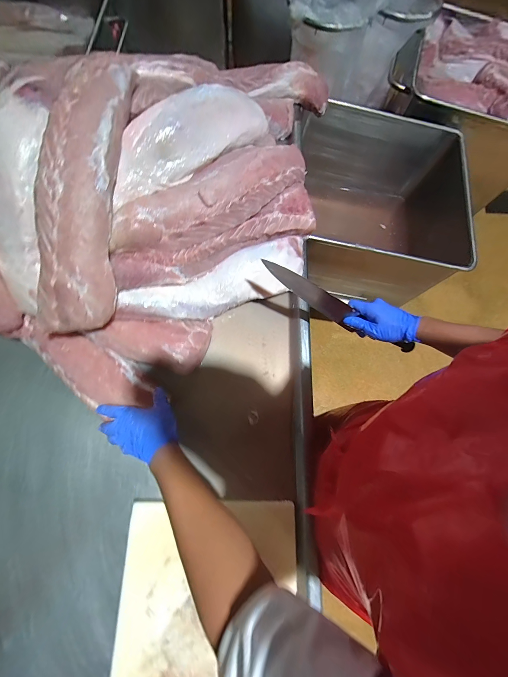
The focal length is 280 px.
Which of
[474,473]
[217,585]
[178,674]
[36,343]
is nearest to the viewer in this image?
[474,473]

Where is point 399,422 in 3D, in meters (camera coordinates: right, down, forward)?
(0.143, 0.083, 0.271)

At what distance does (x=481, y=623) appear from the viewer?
12.8cm

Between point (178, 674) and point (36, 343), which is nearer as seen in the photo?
point (178, 674)

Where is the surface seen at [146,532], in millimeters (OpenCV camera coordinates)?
(-196, 353, 500)

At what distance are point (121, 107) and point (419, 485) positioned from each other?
69.5 cm

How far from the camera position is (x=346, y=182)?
55.61 inches

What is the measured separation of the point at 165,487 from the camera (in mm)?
373

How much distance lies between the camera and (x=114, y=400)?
1.804 feet

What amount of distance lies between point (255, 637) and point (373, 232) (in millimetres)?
1521

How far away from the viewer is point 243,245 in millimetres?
619

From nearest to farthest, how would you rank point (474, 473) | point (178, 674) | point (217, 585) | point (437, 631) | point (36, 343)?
point (437, 631) → point (474, 473) → point (217, 585) → point (178, 674) → point (36, 343)

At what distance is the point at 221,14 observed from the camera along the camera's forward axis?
159.1 cm

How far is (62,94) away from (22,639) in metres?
0.931

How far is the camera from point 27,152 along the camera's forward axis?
45.6cm

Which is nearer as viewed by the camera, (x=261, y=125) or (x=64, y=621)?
(x=64, y=621)

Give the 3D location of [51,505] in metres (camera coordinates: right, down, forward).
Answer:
(-0.397, 0.328, 0.540)

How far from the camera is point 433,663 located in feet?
0.447

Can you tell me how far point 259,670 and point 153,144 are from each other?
0.702 metres

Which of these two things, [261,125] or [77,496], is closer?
[77,496]

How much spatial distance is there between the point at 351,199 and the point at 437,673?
1.707 meters

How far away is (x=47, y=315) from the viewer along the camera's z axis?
1.630 ft

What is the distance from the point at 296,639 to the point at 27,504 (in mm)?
586
